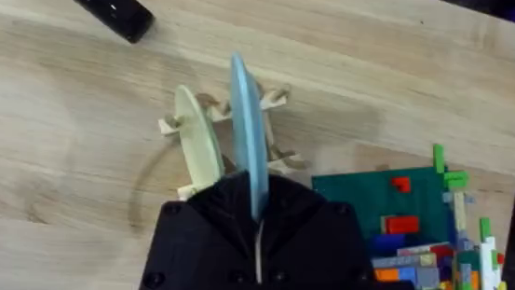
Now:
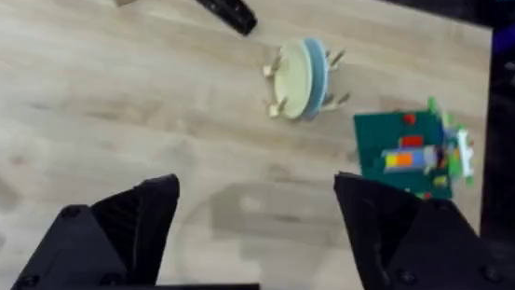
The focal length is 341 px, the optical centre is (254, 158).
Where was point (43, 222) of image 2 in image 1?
out of view
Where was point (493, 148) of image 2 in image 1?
hidden
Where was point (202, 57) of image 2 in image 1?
[53, 80]
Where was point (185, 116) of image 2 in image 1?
[21, 184]
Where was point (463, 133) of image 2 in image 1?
[488, 244]
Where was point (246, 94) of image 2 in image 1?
[130, 145]
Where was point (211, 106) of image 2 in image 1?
[68, 167]
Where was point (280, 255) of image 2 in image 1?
out of view
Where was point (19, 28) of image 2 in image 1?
out of view
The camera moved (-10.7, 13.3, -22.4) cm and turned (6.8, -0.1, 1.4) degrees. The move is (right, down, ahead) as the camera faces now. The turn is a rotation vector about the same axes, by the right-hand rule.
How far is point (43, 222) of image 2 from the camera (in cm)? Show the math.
In image 1: out of view, so can't triangulate
Estimated depth ≈ 48.5 cm
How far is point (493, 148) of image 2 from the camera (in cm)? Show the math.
In image 1: hidden, so can't triangulate
Estimated depth ≈ 162.2 cm
